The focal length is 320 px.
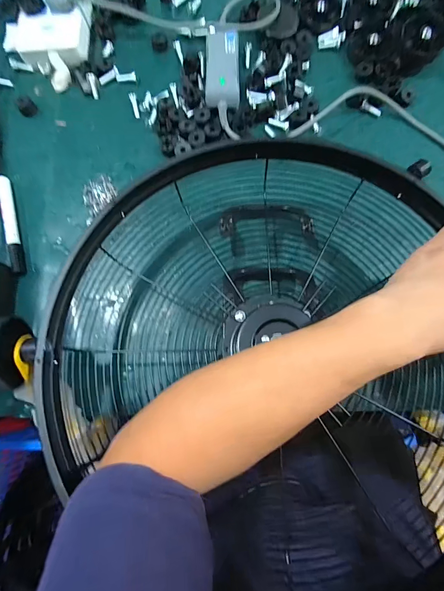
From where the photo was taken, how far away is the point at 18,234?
439mm

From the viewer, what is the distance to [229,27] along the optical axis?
49.5 centimetres

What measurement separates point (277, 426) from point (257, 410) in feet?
0.068

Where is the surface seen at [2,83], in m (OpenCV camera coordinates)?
(-0.332, -0.320, 0.486)

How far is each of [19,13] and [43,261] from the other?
375mm

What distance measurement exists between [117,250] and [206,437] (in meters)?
0.235

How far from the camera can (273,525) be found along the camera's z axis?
0.338 metres

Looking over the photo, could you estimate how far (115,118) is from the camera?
0.483m

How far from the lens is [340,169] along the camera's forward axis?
0.377m

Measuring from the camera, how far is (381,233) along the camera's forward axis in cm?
39.0

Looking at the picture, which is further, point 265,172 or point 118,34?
point 118,34

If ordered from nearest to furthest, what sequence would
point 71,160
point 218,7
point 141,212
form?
point 141,212
point 71,160
point 218,7

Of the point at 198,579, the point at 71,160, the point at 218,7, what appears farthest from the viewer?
the point at 218,7

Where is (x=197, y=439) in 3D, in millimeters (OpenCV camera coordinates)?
(-17, 100, 224)

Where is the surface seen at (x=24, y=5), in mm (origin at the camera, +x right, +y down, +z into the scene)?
(-285, -419, 465)

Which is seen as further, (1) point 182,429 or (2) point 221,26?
(2) point 221,26

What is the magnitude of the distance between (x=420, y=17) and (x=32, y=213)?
24.78 inches

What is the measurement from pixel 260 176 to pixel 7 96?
411 mm

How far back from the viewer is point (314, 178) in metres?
0.390

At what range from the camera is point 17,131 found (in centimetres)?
47.1

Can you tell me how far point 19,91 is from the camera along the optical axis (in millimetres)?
489

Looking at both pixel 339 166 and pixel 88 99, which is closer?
pixel 339 166

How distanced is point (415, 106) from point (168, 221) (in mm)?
403
